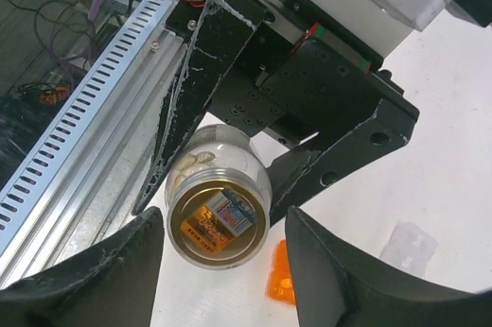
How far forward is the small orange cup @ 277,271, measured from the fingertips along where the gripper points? 7.3 cm
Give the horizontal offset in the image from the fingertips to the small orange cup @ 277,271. 4.9 cm right
